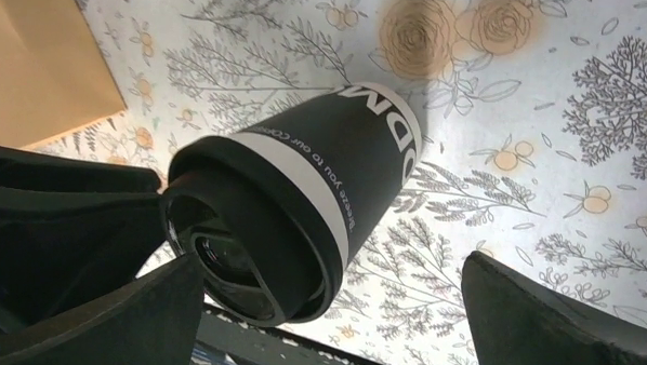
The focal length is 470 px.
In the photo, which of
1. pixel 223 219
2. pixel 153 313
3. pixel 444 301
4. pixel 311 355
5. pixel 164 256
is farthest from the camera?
pixel 164 256

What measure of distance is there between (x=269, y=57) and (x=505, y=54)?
0.138 m

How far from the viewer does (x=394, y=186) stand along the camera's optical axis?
222 mm

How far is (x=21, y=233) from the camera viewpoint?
0.502 ft

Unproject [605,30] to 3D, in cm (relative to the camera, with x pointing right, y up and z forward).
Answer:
(12.1, 6.5, 20.0)

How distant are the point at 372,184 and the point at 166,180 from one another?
0.778 feet

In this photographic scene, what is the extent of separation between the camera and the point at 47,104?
1.062 ft

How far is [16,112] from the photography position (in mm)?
307

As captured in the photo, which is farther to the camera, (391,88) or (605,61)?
(391,88)

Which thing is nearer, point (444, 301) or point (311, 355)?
point (444, 301)

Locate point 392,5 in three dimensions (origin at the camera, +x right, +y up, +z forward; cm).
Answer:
(3.5, 9.0, 24.1)

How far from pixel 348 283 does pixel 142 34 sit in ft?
0.751

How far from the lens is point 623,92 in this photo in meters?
0.205

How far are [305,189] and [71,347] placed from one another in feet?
0.335

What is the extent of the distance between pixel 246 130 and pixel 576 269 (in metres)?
0.189

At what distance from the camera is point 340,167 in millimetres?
188

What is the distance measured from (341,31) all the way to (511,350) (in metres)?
0.200

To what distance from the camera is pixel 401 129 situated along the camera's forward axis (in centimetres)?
23.6

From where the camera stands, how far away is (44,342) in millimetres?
77

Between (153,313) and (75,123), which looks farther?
(75,123)

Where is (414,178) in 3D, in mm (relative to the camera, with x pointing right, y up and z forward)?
(54, 2, 274)

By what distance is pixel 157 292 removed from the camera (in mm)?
111

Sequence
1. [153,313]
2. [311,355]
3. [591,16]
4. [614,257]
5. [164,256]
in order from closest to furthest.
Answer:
1. [153,313]
2. [591,16]
3. [614,257]
4. [311,355]
5. [164,256]
